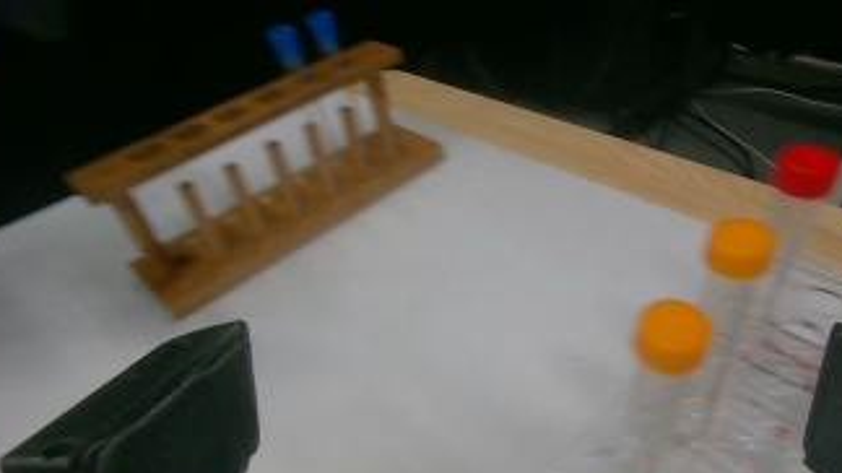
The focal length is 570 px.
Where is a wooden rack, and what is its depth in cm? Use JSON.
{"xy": [196, 266], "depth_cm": 37.3}
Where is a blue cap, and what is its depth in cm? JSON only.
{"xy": [284, 37], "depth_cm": 37.1}
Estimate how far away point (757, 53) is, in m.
1.907
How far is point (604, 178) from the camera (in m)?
0.463
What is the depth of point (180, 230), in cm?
43.3
